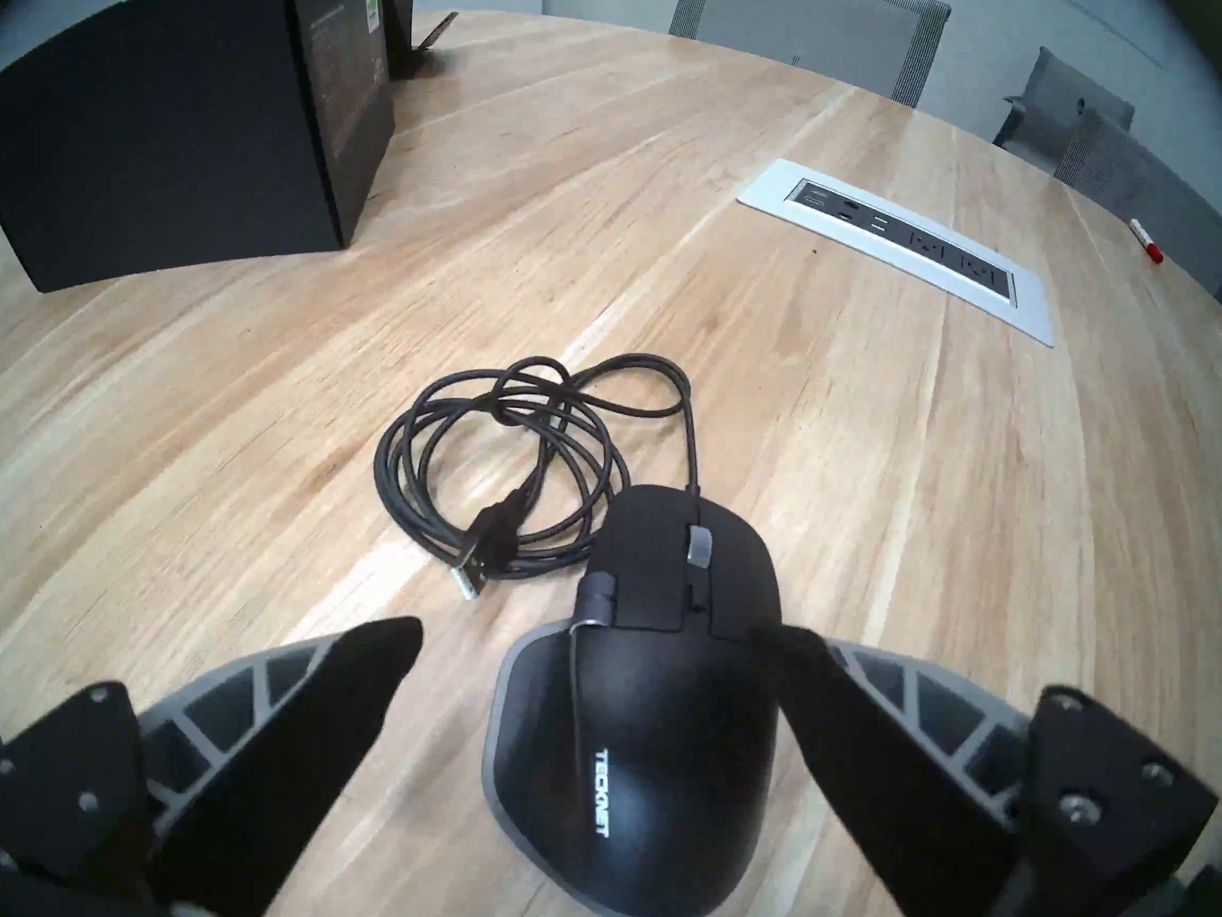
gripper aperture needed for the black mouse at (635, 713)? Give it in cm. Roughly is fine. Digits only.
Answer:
8
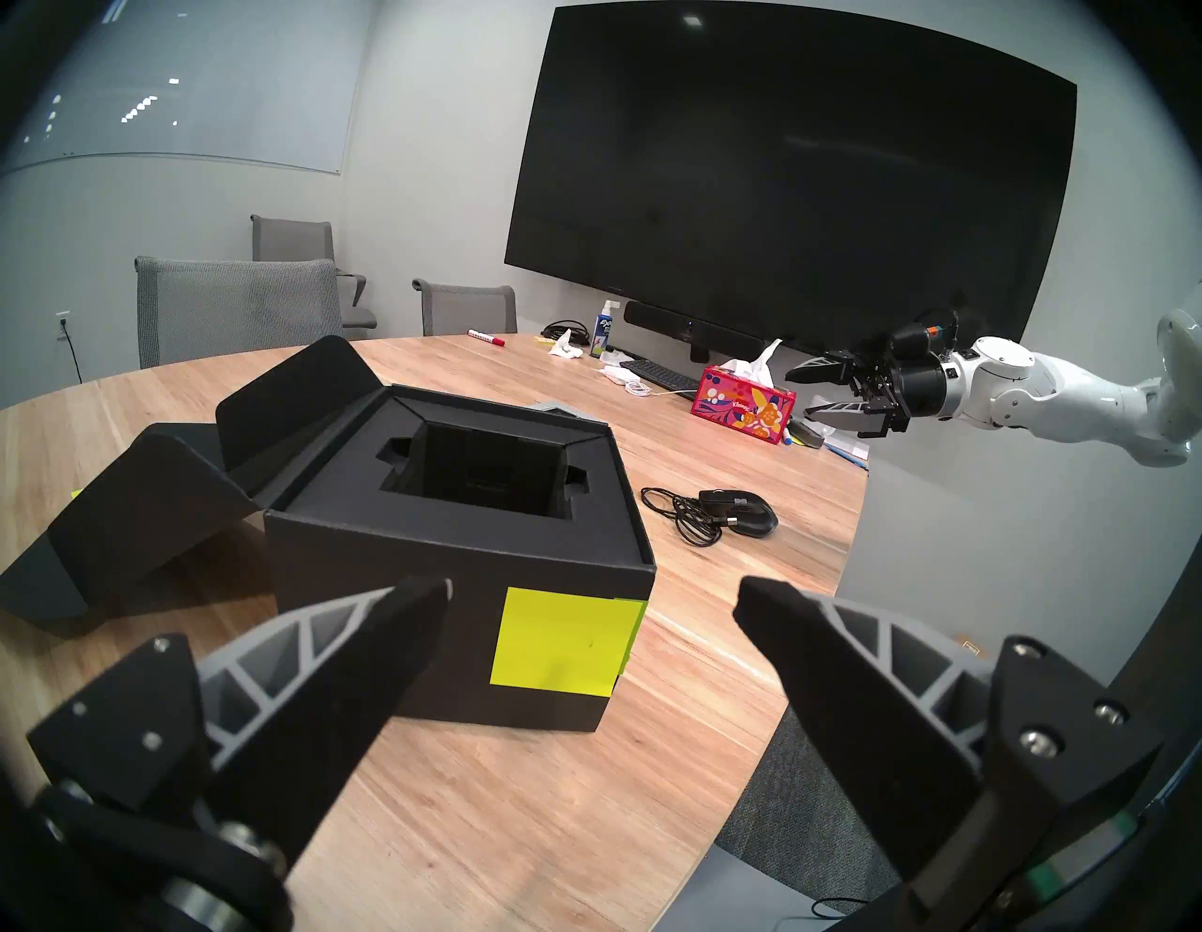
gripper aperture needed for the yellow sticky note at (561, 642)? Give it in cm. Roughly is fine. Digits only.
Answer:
8
